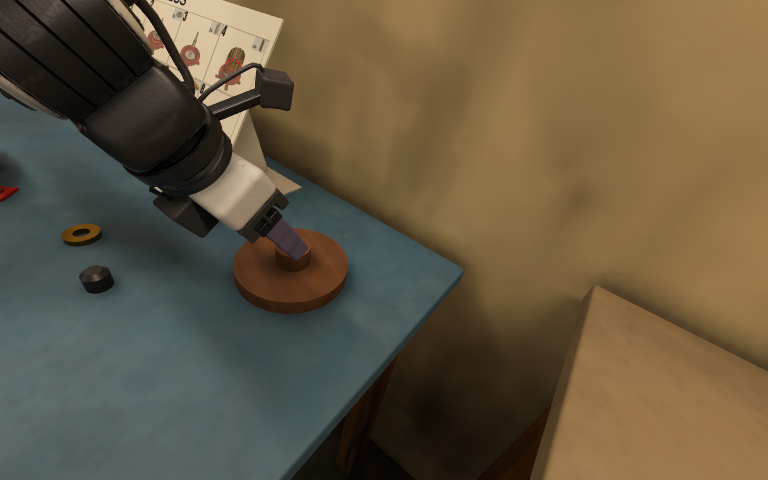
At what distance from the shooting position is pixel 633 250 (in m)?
0.385

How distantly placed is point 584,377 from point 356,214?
402 mm

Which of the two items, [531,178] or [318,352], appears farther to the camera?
[531,178]

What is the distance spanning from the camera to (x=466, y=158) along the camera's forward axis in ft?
1.509

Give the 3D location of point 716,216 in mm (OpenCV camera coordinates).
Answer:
(335, -24, 330)

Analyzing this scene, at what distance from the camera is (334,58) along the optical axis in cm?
52.2

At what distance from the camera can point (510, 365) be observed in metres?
0.563

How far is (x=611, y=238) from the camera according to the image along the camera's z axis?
1.291 ft

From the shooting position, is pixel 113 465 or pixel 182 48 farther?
pixel 182 48

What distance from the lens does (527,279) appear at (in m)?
0.480

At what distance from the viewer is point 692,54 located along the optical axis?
0.969 ft

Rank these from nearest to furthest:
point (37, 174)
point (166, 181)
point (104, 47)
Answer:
point (104, 47), point (166, 181), point (37, 174)

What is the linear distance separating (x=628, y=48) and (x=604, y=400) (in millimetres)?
328

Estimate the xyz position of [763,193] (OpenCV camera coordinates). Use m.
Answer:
(0.353, -0.043, 0.304)

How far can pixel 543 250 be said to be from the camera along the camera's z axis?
1.471ft

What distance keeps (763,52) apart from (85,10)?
1.535 ft

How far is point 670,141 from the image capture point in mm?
328

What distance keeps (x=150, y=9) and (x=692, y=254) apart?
1.694 feet

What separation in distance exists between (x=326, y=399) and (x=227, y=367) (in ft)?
0.336

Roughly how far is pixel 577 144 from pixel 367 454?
0.984m

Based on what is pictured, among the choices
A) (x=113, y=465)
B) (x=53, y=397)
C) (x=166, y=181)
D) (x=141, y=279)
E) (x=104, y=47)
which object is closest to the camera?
(x=104, y=47)

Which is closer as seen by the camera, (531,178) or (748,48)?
(748,48)

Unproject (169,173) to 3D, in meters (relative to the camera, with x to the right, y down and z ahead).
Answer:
(-0.140, -0.043, 0.214)
